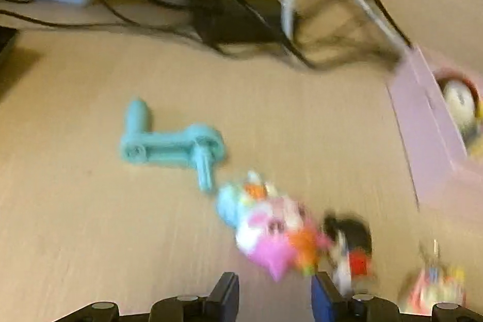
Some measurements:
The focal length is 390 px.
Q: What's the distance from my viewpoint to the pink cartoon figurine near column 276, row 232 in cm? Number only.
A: 21.2
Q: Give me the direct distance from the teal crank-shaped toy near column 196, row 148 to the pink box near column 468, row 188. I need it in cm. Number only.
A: 22.1
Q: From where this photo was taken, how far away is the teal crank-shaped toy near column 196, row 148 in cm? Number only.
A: 24.8
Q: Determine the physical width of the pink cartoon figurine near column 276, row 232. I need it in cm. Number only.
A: 4.6
